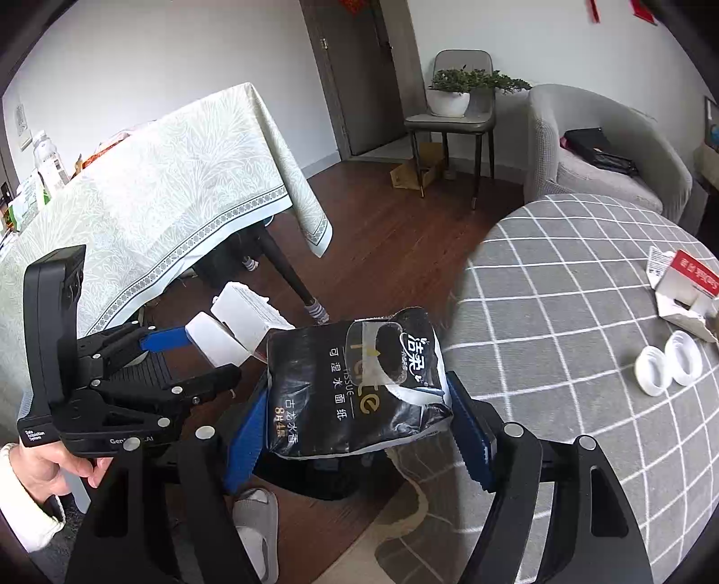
How far off is point x=312, y=405 from whoever took this picture?
approx. 3.9in
What's the distance between the black crumpled tissue packet at x=354, y=382 and point x=447, y=138?
approx. 71.2in
Of point x=447, y=138 and the black crumpled tissue packet at x=354, y=382, which lies nearer to the camera?
the black crumpled tissue packet at x=354, y=382
